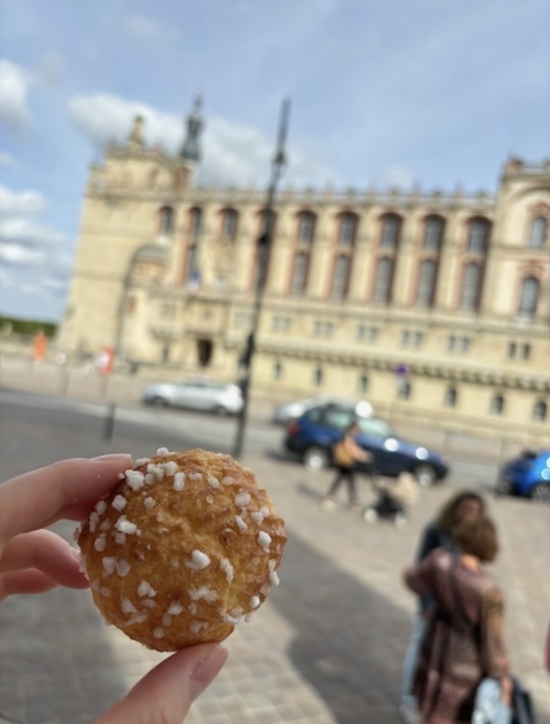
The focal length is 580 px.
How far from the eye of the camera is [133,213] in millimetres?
54250

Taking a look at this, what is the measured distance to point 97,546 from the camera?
1547 millimetres

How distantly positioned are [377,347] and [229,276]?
15.7 m

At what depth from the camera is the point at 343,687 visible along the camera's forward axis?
4414 mm

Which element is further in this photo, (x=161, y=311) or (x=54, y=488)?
(x=161, y=311)

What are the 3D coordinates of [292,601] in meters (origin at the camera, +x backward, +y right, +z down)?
(-5.88, 0.18, 2.43)

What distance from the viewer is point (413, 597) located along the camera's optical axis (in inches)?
254

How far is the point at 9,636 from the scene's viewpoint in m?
4.44

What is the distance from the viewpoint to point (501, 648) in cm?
329

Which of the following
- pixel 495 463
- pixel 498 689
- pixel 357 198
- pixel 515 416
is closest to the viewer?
pixel 498 689

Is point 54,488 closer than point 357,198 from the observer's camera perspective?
Yes

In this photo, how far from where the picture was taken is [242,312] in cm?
4453

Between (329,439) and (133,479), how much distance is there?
485 inches

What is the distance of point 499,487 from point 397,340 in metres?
27.0

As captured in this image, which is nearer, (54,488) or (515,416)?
(54,488)

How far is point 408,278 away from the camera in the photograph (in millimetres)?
44344

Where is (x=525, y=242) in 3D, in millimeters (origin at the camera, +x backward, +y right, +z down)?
(-40844, 17566, -8359)

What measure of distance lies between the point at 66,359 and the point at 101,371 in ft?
27.8

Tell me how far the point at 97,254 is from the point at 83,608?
53603 mm

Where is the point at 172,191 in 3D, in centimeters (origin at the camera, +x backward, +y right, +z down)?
(-5369, -943, -1572)

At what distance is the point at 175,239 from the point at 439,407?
2796cm

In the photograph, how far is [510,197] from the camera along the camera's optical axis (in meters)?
41.0

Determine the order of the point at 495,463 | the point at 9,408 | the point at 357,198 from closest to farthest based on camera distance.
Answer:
1. the point at 9,408
2. the point at 495,463
3. the point at 357,198
